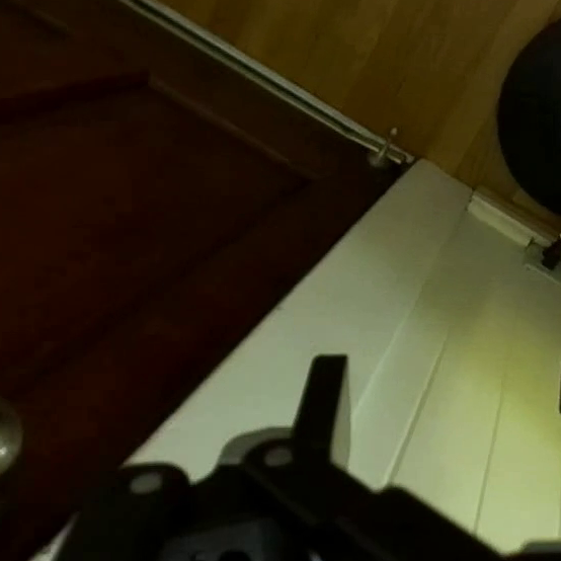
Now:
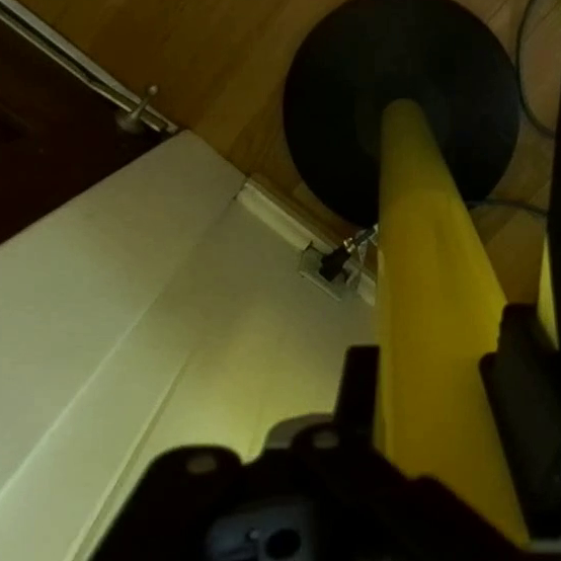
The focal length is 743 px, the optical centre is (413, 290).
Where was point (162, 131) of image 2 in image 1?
[403, 162]
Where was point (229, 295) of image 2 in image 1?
[471, 289]
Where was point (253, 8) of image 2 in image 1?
[465, 50]
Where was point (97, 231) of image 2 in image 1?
[372, 250]
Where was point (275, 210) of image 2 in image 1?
[499, 215]
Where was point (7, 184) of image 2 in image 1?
[308, 223]
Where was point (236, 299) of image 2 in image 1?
[476, 291]
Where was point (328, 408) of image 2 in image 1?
[559, 373]
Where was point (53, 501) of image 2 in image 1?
[378, 431]
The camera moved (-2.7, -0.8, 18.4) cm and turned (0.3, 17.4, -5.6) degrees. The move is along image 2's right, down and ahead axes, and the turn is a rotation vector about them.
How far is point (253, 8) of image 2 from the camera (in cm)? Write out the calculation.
Match in image 1: (465, 50)
Lens distortion: small
Corrected for the turn = (465, 50) rotated by (-0.3, -17.4, 5.6) degrees = (260, 45)
Disparity in y = 45 - 8 = 37 px
Pixels from centre = 45 - 290 = -245 px
Depth = (focal length × move down - pixels from centre × move ahead) / disparity = (743 × (-0.8) - (-245) × 18.4) / 37 = (-594.4 - (-4508)) / 37 = 3913.6 / 37 = 105.8 cm
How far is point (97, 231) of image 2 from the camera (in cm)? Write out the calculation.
Match in image 1: (372, 250)
Lens distortion: small
Corrected for the turn = (372, 250) rotated by (-0.3, -17.4, 5.6) degrees = (139, 236)
Disparity in x = 139 - 97 = 42 px
Pixels from centre = 139 - 413 = -274 px
Depth = (focal length × move right - pixels from centre × move ahead) / disparity = (743 × (-2.7) - (-274) × 18.4) / 42 = (-2006.1 - (-5041.6)) / 42 = 3035.5 / 42 = 72.3 cm
